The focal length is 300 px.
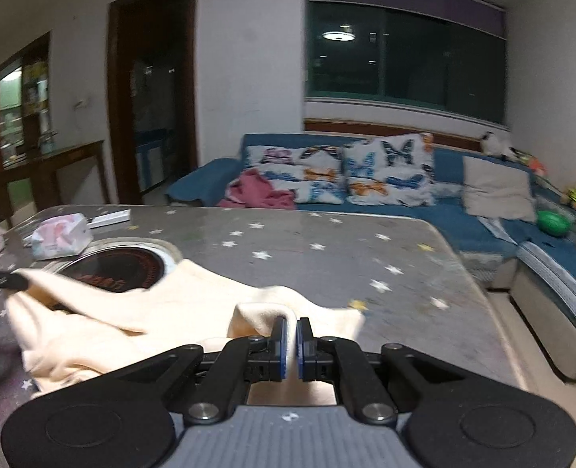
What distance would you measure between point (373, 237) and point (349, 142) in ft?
4.97

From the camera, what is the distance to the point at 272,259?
18.46 inches

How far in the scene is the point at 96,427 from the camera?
1.55 inches

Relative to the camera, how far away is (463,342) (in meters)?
0.28

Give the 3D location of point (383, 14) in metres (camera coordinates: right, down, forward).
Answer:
(0.875, -2.067, 2.100)

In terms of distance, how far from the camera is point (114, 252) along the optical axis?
0.49m

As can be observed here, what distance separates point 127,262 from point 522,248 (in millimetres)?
1725

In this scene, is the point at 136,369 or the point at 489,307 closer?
the point at 136,369

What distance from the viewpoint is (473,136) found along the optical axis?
221.6cm

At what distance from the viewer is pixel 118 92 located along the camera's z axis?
2.01 m

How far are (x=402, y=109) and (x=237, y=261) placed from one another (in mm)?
2374

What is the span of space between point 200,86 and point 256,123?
524 mm

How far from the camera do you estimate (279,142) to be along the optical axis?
191.7cm

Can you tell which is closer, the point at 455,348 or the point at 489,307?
the point at 455,348

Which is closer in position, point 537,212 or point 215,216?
point 215,216

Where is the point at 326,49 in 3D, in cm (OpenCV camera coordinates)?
(34.2, -169.6, 232.5)

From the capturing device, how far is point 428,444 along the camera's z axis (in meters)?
0.04
